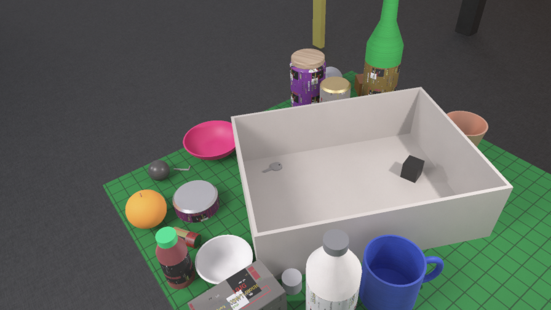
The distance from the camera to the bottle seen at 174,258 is 587 mm.
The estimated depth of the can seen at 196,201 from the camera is 732 mm.
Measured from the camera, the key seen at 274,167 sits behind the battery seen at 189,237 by 149 mm.
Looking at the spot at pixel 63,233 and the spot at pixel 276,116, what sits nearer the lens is the spot at pixel 276,116.
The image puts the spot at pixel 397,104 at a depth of 839 mm.
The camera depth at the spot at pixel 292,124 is 818 mm.
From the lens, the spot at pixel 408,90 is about 821 mm away.
